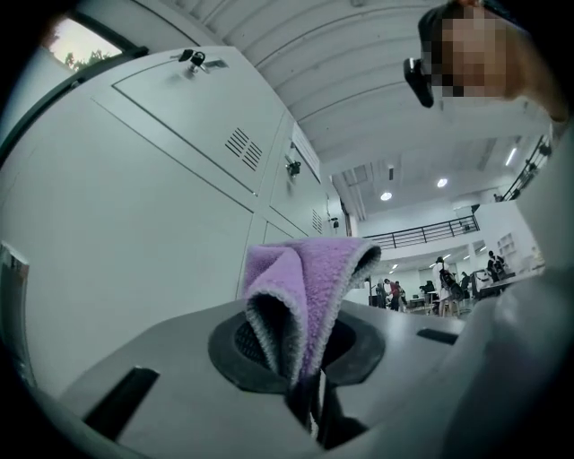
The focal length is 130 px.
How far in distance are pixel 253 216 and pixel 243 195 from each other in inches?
1.32

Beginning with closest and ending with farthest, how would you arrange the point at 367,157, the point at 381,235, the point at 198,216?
1. the point at 198,216
2. the point at 367,157
3. the point at 381,235

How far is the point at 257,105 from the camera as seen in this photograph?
0.25 metres

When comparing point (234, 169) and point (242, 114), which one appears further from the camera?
point (242, 114)

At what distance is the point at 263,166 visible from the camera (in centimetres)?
23.7

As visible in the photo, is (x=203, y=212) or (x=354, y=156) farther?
(x=354, y=156)

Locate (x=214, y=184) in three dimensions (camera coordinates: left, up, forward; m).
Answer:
(0.093, 0.054, 0.150)

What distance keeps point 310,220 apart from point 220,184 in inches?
10.43

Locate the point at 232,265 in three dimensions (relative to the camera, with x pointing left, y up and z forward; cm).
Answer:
(6.9, -4.6, 15.3)

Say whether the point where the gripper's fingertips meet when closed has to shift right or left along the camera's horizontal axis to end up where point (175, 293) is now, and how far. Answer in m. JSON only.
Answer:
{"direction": "left", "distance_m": 0.112}

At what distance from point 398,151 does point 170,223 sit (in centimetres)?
176.6

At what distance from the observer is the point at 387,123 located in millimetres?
1076

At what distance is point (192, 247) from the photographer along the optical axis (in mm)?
117

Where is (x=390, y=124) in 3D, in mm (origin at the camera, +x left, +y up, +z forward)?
(-1116, 1154, 1069)

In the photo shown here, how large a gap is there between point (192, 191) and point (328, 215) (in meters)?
0.49

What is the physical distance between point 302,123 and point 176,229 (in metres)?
1.73

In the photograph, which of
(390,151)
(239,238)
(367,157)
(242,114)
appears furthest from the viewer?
(367,157)

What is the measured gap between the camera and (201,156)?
137 millimetres

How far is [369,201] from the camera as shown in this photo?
18.194 feet

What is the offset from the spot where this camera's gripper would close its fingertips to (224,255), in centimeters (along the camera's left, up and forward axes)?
(8.4, 2.1, 3.7)

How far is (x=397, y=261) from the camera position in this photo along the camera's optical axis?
4966 millimetres

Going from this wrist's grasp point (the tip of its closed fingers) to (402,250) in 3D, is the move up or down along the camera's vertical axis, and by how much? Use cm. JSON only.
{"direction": "down", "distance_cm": 94.5}

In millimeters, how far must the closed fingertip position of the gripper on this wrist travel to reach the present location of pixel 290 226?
178

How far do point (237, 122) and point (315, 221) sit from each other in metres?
0.32

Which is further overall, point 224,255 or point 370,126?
point 370,126

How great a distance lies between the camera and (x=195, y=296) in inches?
4.26

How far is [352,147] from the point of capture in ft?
4.48
